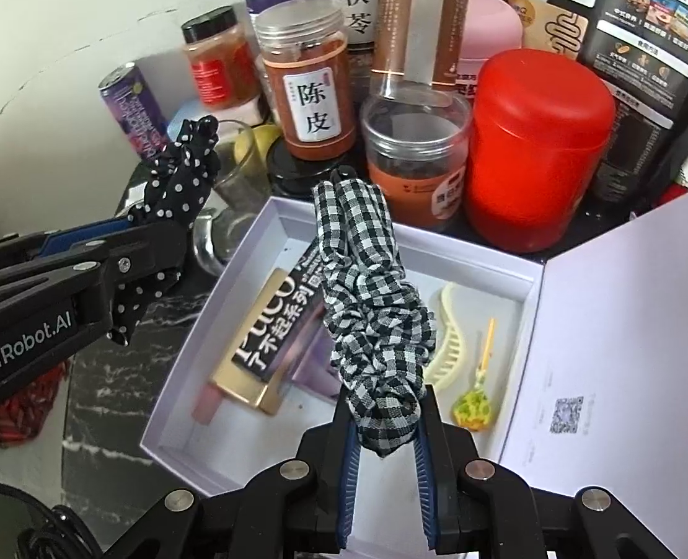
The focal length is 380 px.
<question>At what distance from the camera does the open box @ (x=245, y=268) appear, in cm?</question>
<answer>30.2 centimeters</answer>
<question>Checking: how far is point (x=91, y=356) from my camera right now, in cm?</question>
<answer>33.3 centimeters</answer>
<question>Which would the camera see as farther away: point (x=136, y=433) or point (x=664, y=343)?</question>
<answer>Point (x=136, y=433)</answer>
